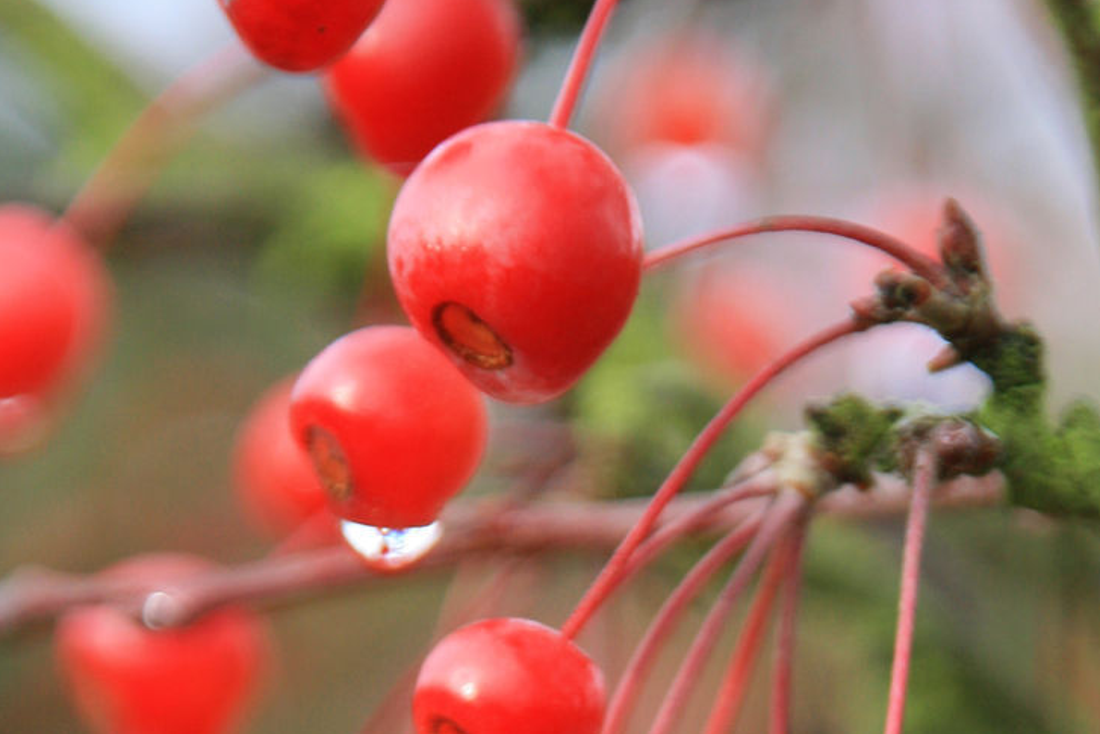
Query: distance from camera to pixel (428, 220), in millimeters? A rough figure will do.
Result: Roughly 115 millimetres
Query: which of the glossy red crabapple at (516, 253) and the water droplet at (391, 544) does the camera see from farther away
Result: The water droplet
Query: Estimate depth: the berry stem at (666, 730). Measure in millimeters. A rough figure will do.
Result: Roughly 132 millimetres
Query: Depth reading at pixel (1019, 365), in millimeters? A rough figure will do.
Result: Roughly 124 millimetres
